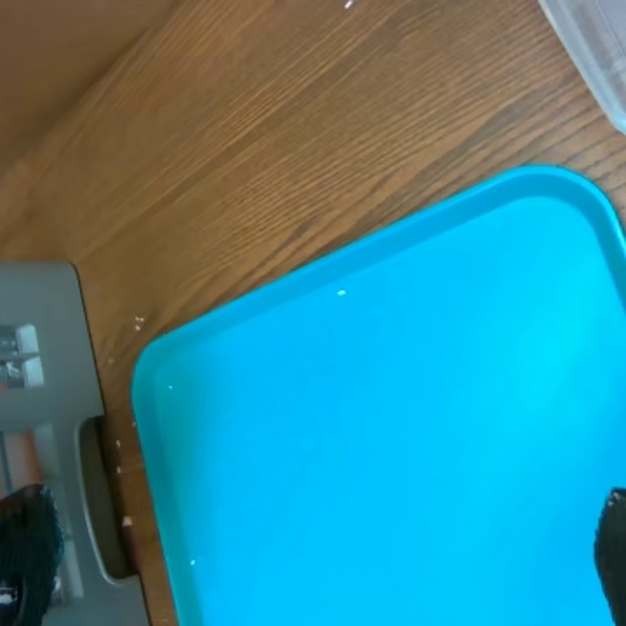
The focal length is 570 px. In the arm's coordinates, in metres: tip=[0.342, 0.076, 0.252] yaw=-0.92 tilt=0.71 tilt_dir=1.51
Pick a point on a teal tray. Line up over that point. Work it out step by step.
Teal tray: pixel (402, 414)
Where the gripper would land: (582, 381)
Error right in the picture ≈ -0.109 m
Error up in the picture ≈ -0.030 m
Picture right, in the arm's axes = (cos(yaw), sin(yaw)) = (cos(-0.92), sin(-0.92)) = (0.606, -0.796)
Picture up, in the arm's axes = (-sin(yaw), cos(yaw)) = (0.796, 0.606)
Move = error right * picture right + error up * picture up = -0.109 * (0.606, -0.796) + (-0.030) * (0.796, 0.606) = (-0.090, 0.069) m
Goal = tip + move = (0.342, 0.076) + (-0.090, 0.069) = (0.252, 0.145) m
Distance to move = sqrt((-0.090)^2 + 0.069^2) = 0.113 m
Lined up to begin with (within 0.02 m)? 0.113 >= 0.02, so no
